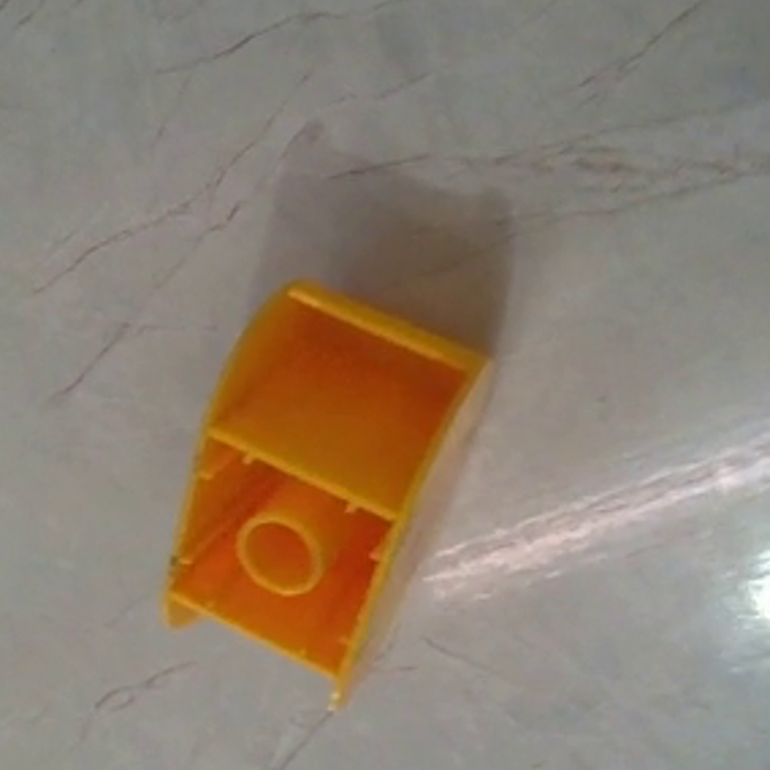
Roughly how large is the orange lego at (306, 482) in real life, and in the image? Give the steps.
Real size ≈ 5.2 cm
Edge pixels: (242, 632), (381, 311)
Size in the image = sqrt((381 - 242)^2 + (632 - 311)^2) = 350 px
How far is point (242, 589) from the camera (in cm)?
16.4
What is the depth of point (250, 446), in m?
0.147
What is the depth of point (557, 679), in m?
0.194
